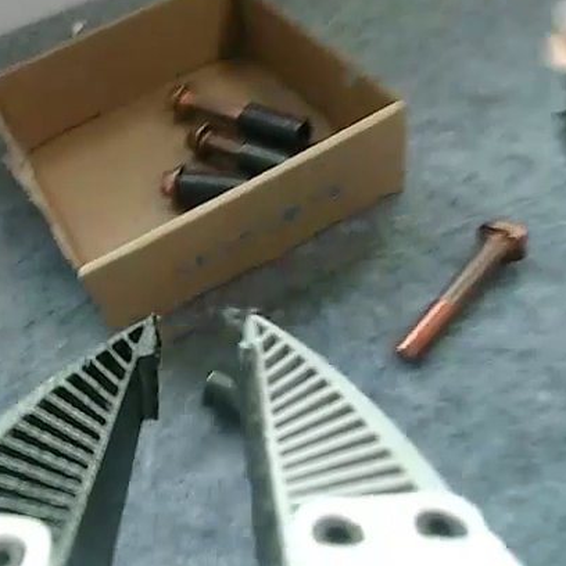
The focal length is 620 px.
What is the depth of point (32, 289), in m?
0.302
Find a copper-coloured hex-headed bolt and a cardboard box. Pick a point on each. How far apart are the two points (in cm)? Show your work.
Copper-coloured hex-headed bolt: at (502, 237), depth ~ 24.9 cm
Cardboard box: at (82, 118), depth ~ 36.2 cm
Gap across the image ~ 19.9 cm
Depth gap = 36.2 - 24.9 = 11.3 cm
Straight-line distance = sqrt(gap across the image**2 + depth gap**2) = sqrt(19.9**2 + 11.3**2) = 22.9 cm
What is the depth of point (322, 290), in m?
0.266
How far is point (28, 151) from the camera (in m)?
0.358
